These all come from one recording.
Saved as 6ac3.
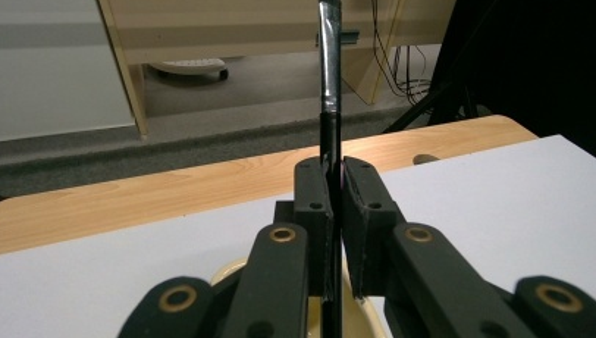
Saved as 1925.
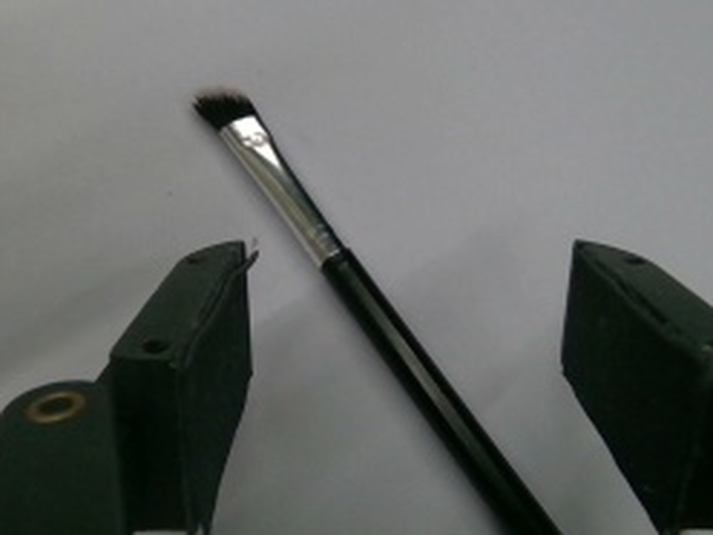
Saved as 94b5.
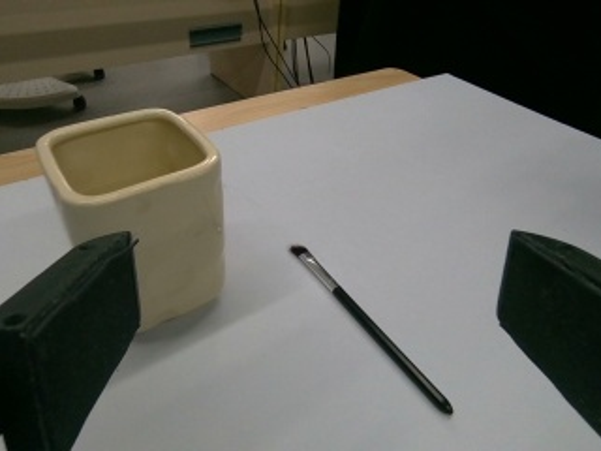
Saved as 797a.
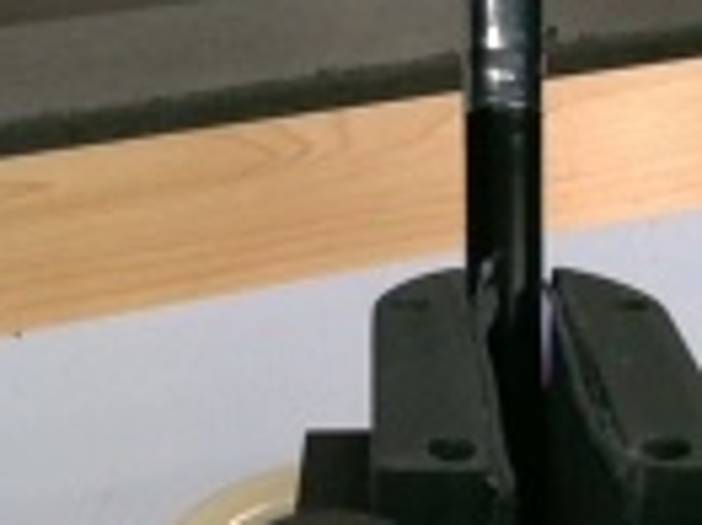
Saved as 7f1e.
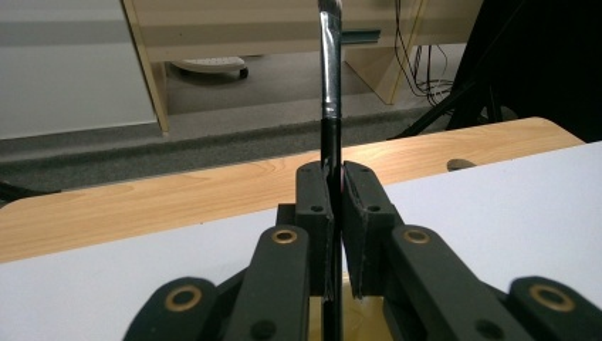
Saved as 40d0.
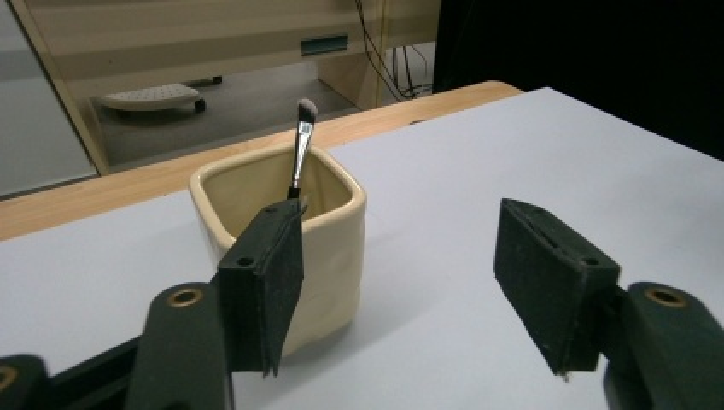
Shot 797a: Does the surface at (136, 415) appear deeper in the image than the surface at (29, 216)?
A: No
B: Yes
A: No
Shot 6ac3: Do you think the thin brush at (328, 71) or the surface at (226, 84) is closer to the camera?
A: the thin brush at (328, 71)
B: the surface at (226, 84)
A: the thin brush at (328, 71)
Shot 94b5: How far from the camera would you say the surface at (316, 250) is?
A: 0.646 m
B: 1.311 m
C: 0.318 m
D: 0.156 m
C: 0.318 m
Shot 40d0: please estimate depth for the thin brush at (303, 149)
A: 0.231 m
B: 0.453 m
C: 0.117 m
A: 0.231 m
